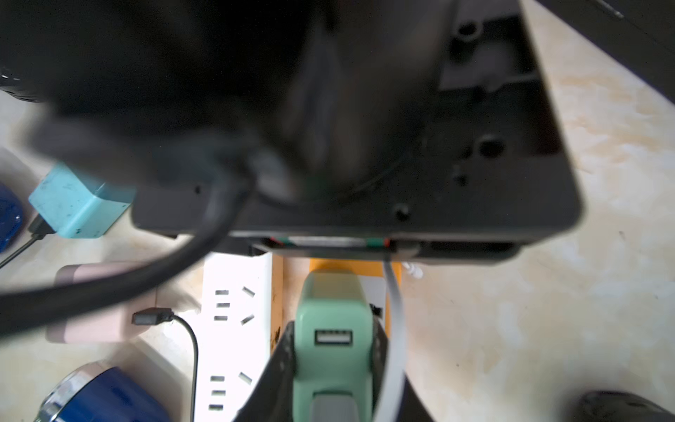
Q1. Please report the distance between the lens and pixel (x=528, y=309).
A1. 147mm

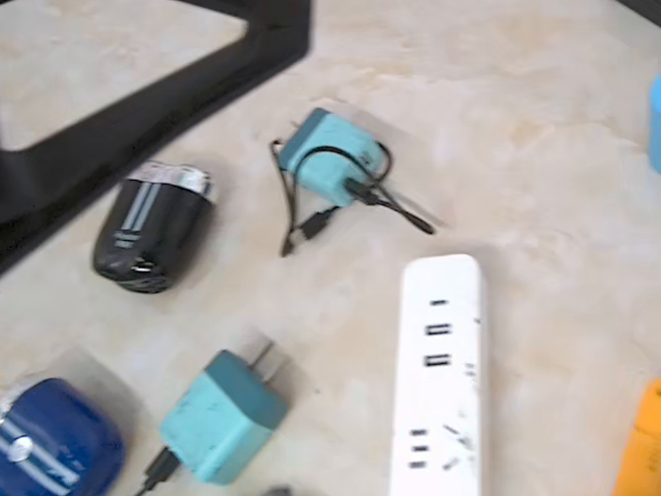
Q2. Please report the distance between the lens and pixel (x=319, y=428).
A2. 365mm

